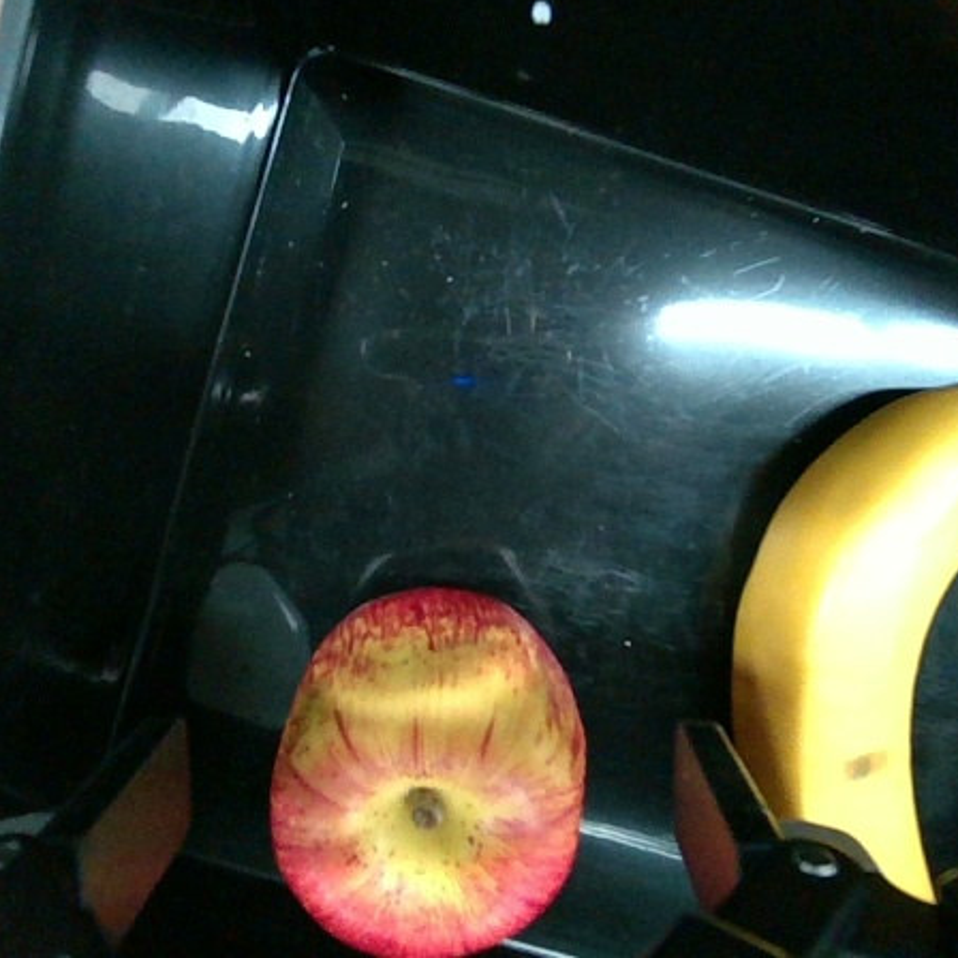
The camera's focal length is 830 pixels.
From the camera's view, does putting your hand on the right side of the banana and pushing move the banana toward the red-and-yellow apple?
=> yes
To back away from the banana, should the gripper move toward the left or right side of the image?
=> left
